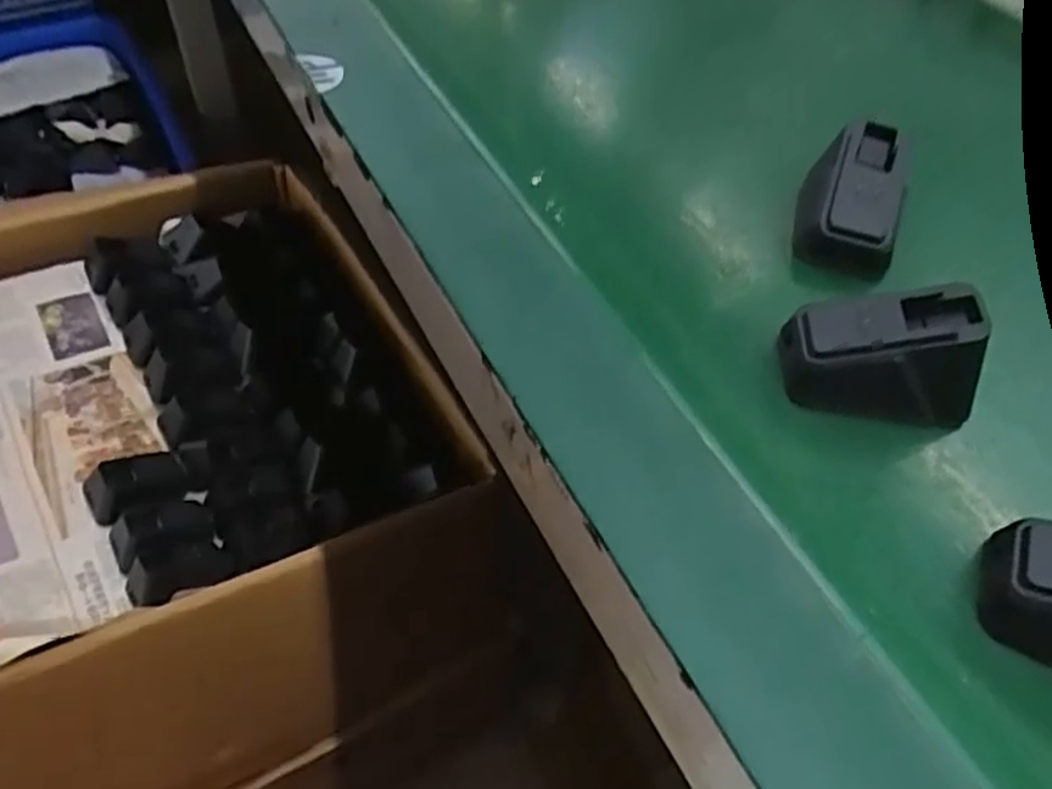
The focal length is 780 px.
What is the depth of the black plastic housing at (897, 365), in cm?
28.9
